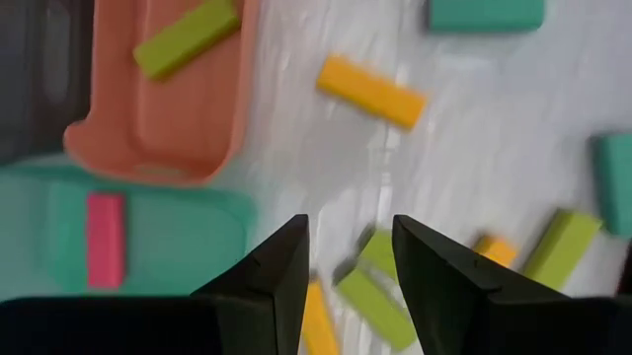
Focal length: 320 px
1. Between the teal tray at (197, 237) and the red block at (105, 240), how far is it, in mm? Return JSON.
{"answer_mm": 69}
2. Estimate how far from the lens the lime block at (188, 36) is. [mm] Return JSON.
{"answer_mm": 224}
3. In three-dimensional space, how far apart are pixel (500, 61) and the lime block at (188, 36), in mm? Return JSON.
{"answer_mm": 229}
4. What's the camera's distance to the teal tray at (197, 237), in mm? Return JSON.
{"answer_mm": 262}
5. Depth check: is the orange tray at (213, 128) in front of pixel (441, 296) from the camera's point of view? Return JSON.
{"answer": false}
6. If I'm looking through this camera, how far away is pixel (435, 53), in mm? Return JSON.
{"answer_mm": 240}
